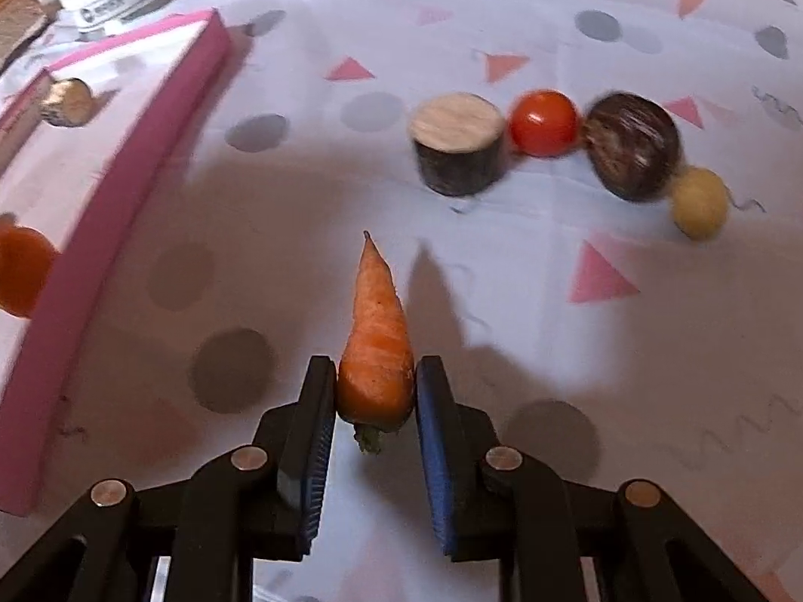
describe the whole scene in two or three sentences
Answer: A black two-finger gripper holds a small orange carrot over a pale cloth printed with grey dots, pink triangles and squiggles. Behind it is a row of small items: a dark cylinder with a pale wood-like top, a shiny red ball-like item, a dark brown round item and a small yellow one. On the left, a pink-edged white tray or box holds an orange round item and a small tan piece.
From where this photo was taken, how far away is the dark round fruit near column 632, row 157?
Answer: 151 millimeters
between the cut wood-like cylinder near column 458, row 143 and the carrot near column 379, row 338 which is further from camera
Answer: the cut wood-like cylinder
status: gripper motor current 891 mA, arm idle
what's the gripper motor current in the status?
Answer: 891 mA
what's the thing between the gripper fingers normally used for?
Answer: It's a carrot, normally eaten raw or cooked as a vegetable.
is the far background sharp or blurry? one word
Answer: Blurry
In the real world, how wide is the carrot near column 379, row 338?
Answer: 17 millimeters
